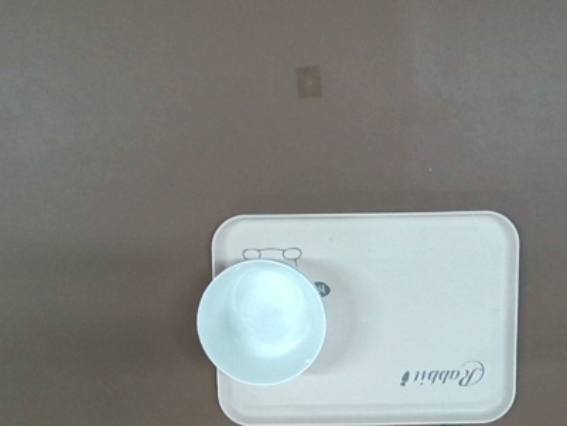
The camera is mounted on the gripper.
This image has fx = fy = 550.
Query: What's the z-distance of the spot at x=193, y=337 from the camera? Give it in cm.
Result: 56.9 centimeters
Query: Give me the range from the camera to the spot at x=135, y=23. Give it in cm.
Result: 54.8 centimeters
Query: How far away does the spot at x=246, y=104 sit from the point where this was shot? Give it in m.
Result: 0.546 meters
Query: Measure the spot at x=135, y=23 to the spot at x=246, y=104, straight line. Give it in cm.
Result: 13.4 centimeters
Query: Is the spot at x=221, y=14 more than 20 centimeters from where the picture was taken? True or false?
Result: true
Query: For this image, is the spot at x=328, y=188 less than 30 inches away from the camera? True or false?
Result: true
